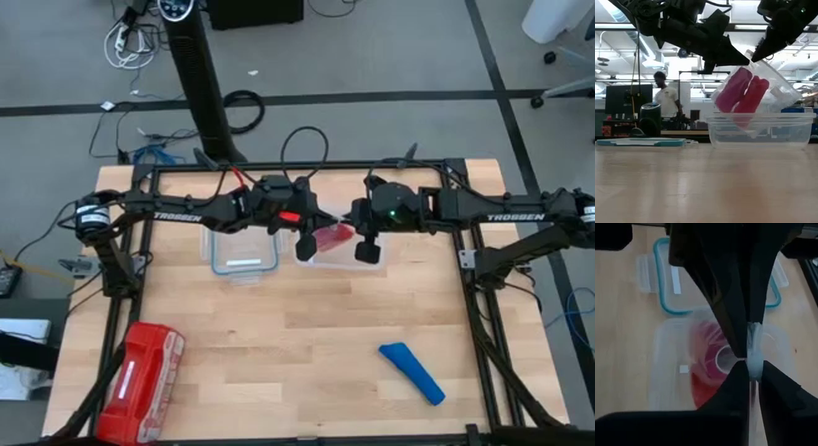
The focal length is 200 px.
10 cm forward along the gripper axis — would that still leave it short of the teal-rimmed lid at (697, 296)? Return a boolean.
Answer:
true
What lateral offset do the fingertips have to make up to be aligned with the teal-rimmed lid at (697, 296)? No need to be exact.
Answer:
For the teal-rimmed lid at (697, 296): 8 cm left.
